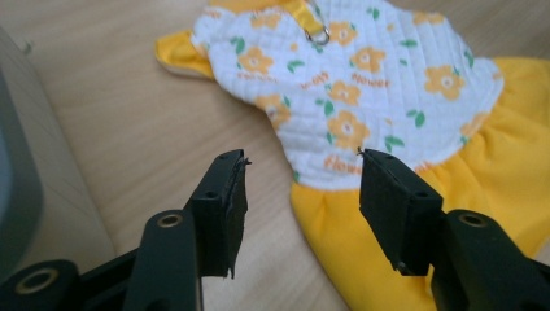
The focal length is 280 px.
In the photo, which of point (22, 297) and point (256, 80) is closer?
point (22, 297)

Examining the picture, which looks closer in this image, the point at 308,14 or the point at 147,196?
the point at 147,196

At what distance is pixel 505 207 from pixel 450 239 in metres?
0.15

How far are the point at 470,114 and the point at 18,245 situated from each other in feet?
0.85

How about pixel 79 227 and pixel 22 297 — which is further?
pixel 79 227

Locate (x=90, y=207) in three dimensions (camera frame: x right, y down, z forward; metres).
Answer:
(-0.109, 0.031, 0.164)

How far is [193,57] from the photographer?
23.9 cm

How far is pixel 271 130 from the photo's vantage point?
212 millimetres

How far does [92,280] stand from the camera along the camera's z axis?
0.06m

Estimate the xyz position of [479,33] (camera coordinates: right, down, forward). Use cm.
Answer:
(19.9, -12.0, 27.2)

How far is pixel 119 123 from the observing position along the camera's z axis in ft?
0.71

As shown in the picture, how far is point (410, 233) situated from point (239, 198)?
0.163 ft

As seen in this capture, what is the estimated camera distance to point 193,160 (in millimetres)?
199

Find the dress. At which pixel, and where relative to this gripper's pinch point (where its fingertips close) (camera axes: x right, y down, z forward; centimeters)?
[362,110], offset (5.4, -4.0, 9.0)

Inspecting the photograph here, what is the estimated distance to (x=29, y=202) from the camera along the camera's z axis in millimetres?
94

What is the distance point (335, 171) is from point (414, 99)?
0.300ft

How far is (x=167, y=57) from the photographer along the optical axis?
0.24 meters

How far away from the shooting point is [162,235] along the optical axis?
63 millimetres
